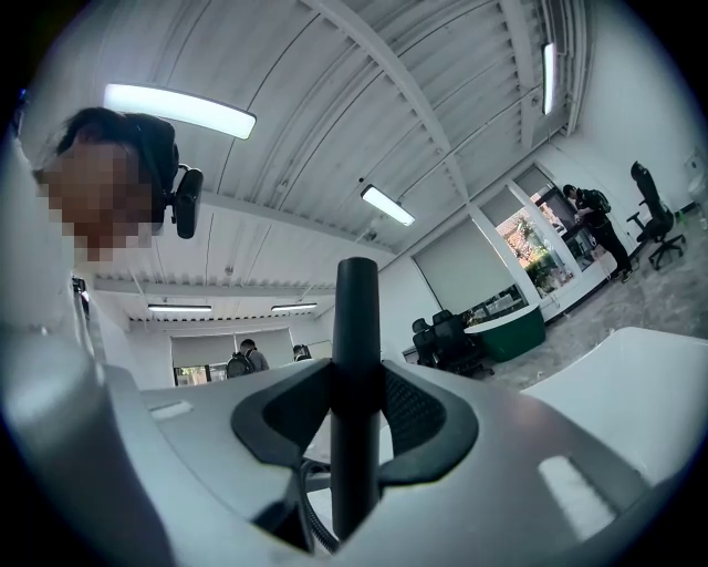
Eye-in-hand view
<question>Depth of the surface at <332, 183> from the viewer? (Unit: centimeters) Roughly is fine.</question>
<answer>Somewhere near 178 cm.</answer>
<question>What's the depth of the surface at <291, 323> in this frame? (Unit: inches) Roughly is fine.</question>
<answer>186 in from the camera.</answer>
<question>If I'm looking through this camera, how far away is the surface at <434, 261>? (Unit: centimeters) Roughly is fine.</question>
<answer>I'd estimate 345 cm.</answer>
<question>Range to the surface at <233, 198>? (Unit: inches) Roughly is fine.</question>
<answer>56 in from the camera.</answer>
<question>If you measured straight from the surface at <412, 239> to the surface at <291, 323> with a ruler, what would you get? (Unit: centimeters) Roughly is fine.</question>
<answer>Roughly 406 cm.</answer>
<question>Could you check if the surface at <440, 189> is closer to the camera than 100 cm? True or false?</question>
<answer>false</answer>
